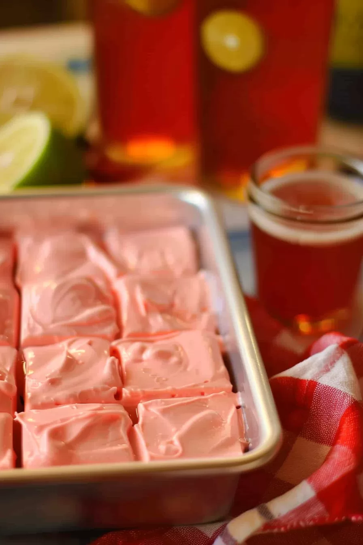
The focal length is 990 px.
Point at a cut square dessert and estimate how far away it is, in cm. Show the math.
Location: (171, 367)
Edges: (122, 371), (223, 363)
Apparent size = √((223 − 122)² + (371 − 363)²) = 101 px
Actual size ≈ 5.1 cm
Distance from the camera = focal length × actual size / apparent size = 990 × 5.1 / 101 = 50.0 cm
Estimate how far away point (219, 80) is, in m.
0.663
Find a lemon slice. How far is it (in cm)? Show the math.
Location: (232, 40)
Edges: (206, 18), (258, 61)
Apparent size = √((258 − 206)² + (61 − 18)²) = 67 px
Actual size ≈ 4.3 cm
Distance from the camera = focal length × actual size / apparent size = 990 × 4.3 / 67 = 63.5 cm
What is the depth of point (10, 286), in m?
0.542
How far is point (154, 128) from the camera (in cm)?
68.8
